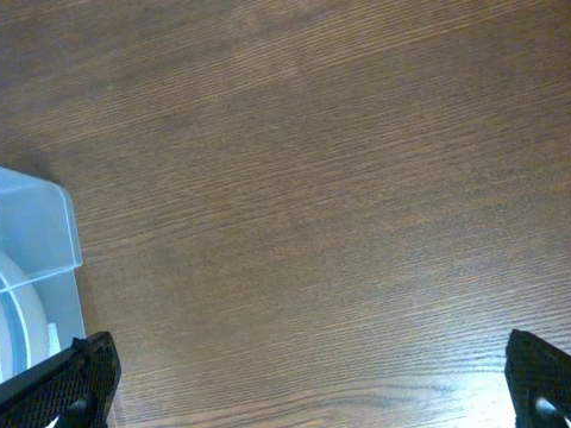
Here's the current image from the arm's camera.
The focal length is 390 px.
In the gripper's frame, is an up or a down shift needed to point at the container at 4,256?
Down.
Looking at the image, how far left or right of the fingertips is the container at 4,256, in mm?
Left by 235 mm.
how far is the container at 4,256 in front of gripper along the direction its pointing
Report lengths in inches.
7.3 in.
